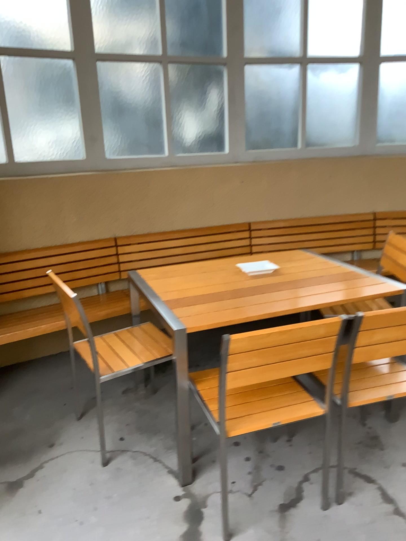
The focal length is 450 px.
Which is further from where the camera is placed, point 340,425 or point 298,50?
point 298,50

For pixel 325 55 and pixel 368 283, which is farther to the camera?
pixel 325 55

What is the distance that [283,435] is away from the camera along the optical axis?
223cm

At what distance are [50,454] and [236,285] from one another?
1201mm

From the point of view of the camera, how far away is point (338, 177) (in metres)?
3.69

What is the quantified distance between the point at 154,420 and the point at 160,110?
2211mm

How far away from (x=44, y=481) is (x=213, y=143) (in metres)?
2.63

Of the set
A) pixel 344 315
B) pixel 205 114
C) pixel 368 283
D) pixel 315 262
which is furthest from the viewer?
pixel 205 114

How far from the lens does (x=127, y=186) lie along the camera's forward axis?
3193 millimetres

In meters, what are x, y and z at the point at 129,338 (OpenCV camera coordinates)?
(-0.38, 0.39, 2.36)

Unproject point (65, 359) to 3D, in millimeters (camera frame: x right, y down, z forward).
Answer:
(-941, 653, 3088)

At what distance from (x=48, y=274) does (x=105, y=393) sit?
87 centimetres

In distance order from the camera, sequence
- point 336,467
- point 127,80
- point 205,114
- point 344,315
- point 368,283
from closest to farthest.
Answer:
point 344,315, point 336,467, point 368,283, point 127,80, point 205,114

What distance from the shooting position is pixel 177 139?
136 inches

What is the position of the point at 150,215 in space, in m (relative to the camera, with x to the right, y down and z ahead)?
(-0.38, -0.36, 3.32)

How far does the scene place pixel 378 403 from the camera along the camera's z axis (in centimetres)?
238

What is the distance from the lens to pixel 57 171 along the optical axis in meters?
2.97

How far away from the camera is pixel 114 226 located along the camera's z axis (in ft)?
10.5

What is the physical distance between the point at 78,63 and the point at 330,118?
6.65 feet

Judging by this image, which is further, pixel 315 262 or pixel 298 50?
pixel 298 50

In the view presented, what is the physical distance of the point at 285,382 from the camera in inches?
73.2

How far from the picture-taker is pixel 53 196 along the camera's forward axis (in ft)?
9.70

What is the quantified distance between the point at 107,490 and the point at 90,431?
1.38ft
